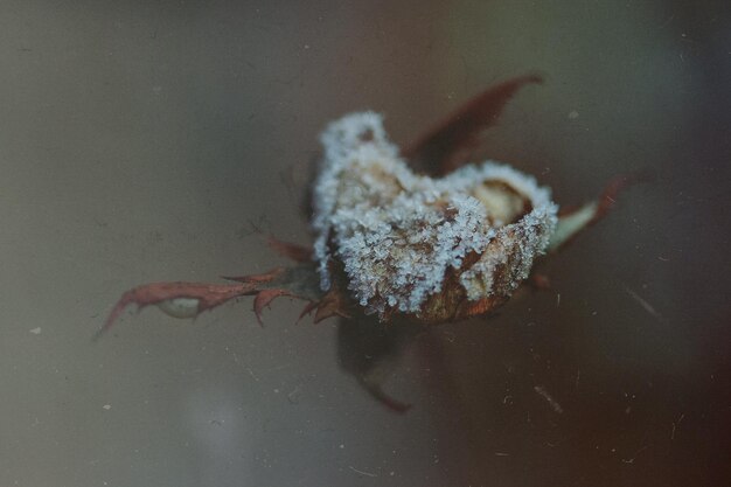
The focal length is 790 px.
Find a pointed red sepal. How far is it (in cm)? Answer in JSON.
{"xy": [463, 129], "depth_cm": 7.0}
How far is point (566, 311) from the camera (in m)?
0.070
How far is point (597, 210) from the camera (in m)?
0.071
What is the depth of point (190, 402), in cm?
6.9
